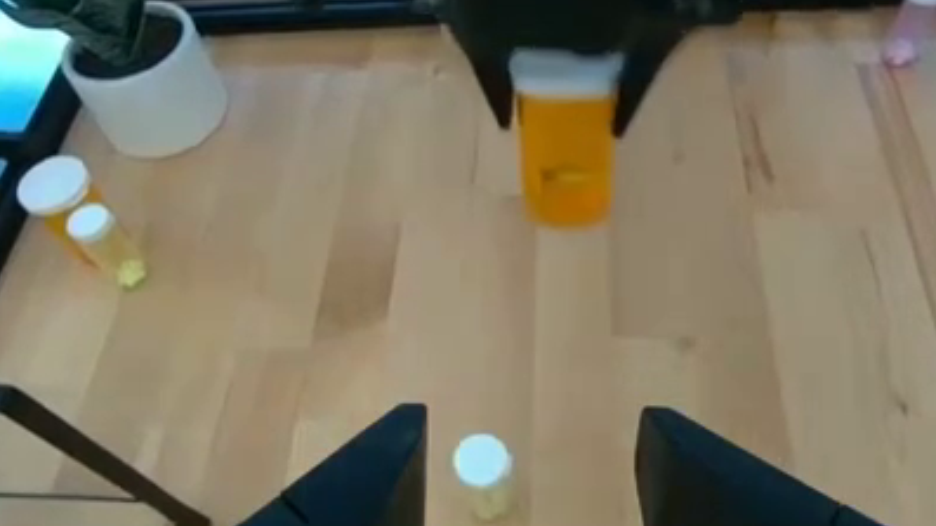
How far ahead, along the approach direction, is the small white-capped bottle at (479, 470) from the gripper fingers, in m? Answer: 0.219 m
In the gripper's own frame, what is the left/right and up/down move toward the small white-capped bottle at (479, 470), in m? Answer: Left by 0.004 m, then down by 0.139 m
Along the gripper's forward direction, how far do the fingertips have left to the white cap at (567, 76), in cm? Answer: 19.0 cm
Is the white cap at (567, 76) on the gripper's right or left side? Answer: Right
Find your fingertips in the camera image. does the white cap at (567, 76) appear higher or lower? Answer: Higher
